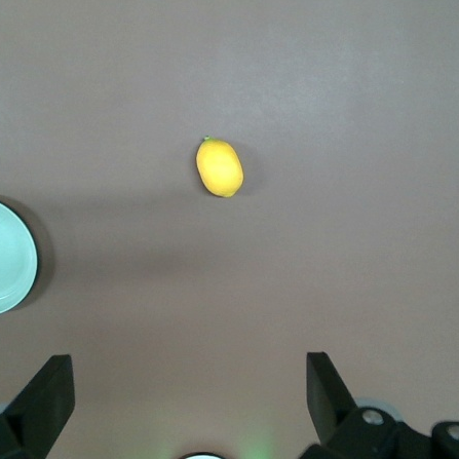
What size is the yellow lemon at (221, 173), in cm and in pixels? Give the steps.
Actual size ≈ 9.0 cm
Edges: (209, 136), (229, 196)
Size in pixels = √((229 − 209)² + (196 − 136)²) = 63 px
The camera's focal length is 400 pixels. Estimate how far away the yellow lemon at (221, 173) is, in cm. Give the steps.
Distance from the camera = focal length × actual size ÷ size in pixels = 400 × 9.0 ÷ 63 = 57.1 cm
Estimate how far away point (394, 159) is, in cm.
60.1
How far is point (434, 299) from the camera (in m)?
0.641
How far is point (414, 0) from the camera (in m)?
0.559
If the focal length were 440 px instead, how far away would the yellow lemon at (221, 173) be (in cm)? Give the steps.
Distance from the camera = focal length × actual size ÷ size in pixels = 440 × 9.0 ÷ 63 = 62.9 cm
